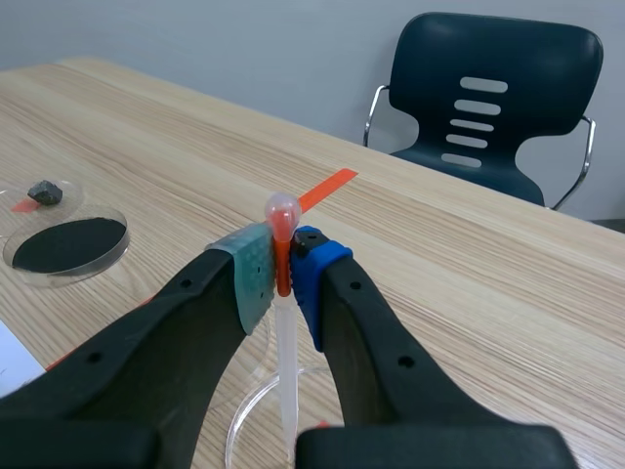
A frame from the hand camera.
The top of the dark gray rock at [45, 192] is 0.02 m above the tabletop.
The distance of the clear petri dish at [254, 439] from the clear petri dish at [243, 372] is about 0.04 m.
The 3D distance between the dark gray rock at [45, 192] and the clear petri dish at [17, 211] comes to 0.03 m.
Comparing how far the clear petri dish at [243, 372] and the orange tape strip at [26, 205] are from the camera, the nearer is the clear petri dish.
